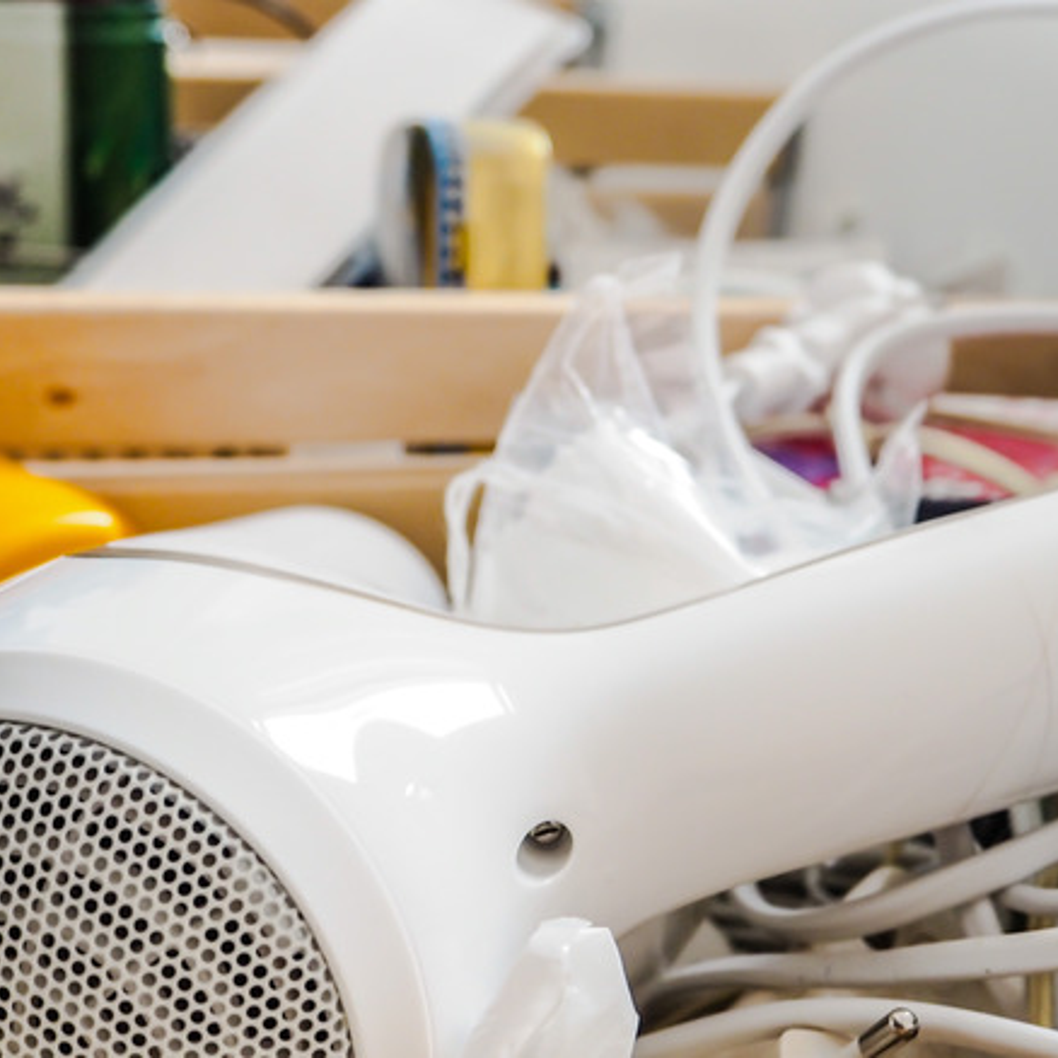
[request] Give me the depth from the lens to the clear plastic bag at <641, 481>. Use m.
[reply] 0.410 meters
